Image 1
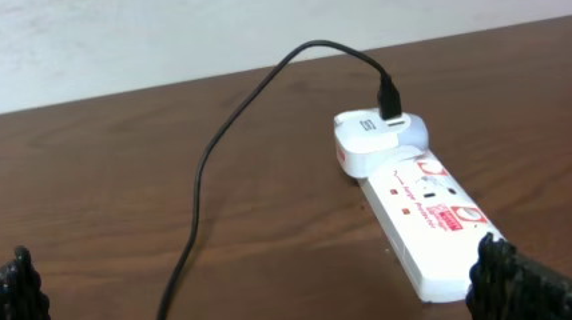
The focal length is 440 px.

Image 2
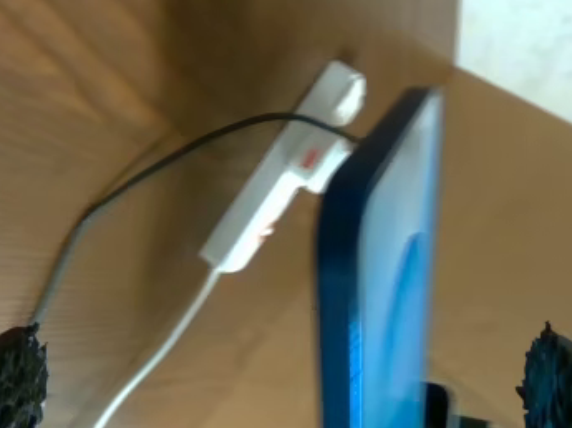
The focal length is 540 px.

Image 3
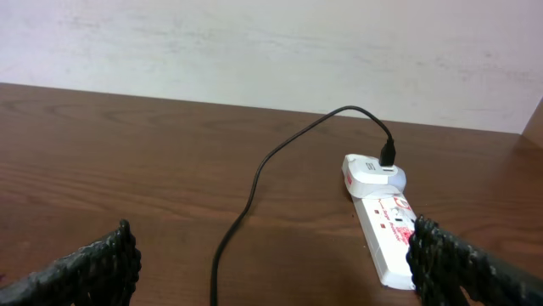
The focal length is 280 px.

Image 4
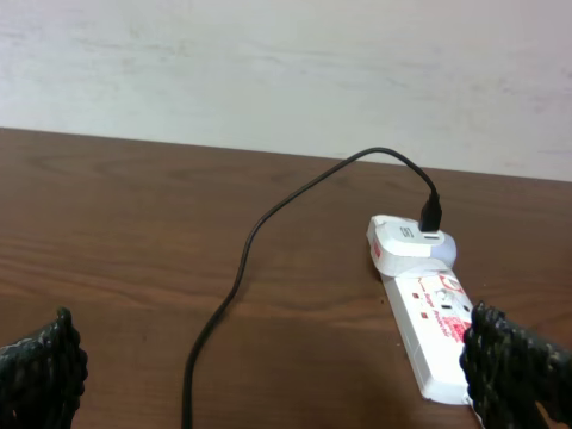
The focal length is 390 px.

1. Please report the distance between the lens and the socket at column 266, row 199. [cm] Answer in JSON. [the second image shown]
{"estimate_cm": 45.5}
